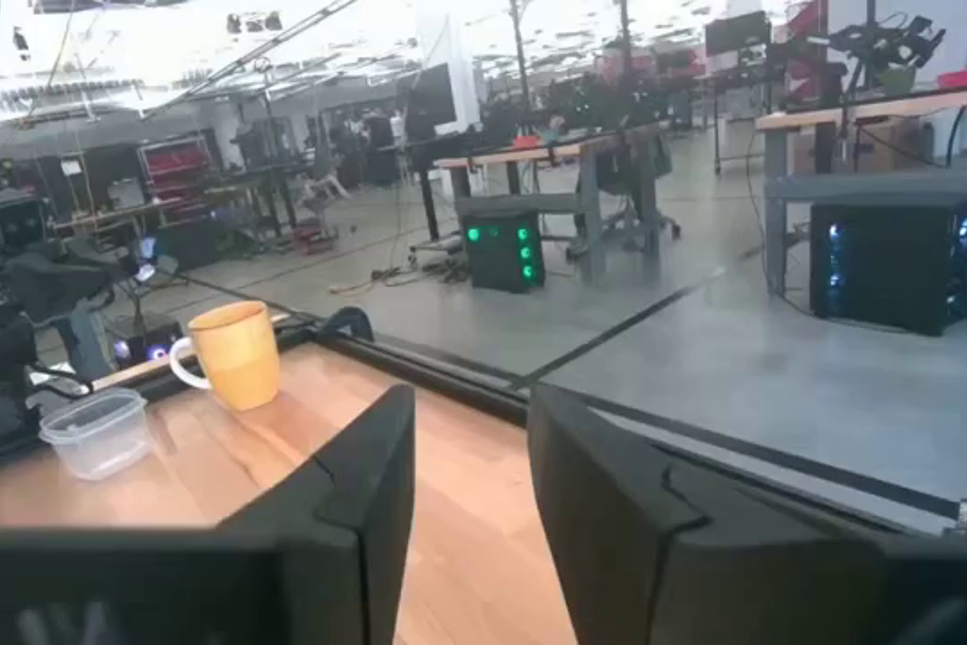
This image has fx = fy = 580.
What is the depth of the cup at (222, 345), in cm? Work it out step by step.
True size: about 11.4 cm
Opposite edges: (215, 309), (235, 411)
Size in pixels = sqrt((235 - 215)^2 + (411 - 309)^2) = 104 px
Depth = focal length * true size / size in pixels = 580 * 11.4 / 104 = 63.6 cm
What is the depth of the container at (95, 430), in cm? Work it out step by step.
True size: about 7.9 cm
Opposite edges: (84, 400), (119, 470)
Size in pixels = sqrt((119 - 84)^2 + (470 - 400)^2) = 78 px
Depth = focal length * true size / size in pixels = 580 * 7.9 / 78 = 58.7 cm
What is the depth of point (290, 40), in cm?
508.9
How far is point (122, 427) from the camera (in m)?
0.56
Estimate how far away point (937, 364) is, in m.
2.09
